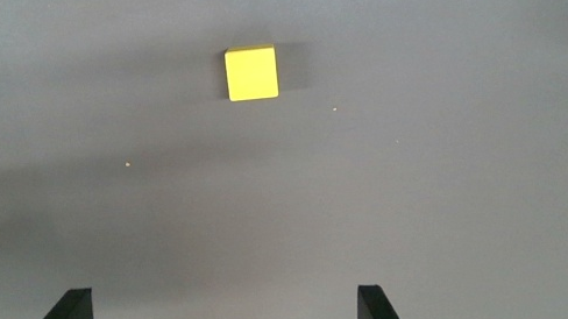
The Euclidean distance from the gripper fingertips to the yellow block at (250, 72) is 0.306m.
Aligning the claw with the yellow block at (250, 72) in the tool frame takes 0.009m right and 0.084m up.
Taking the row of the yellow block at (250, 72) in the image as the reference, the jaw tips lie below it.
